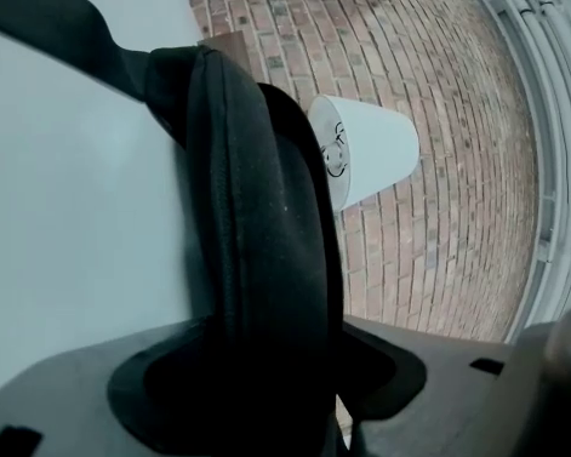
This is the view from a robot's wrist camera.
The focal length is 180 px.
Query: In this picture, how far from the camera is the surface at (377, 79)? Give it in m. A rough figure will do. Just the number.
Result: 0.42
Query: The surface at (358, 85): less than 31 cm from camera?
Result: No.
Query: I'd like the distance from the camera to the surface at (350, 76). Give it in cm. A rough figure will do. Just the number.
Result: 41
